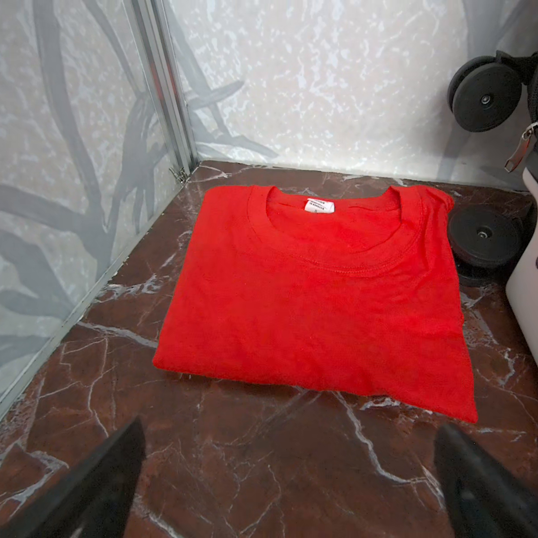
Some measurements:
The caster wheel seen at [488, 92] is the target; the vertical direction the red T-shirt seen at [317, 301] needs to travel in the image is up.
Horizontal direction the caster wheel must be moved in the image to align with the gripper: left.
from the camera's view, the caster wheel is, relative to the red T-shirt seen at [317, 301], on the right.
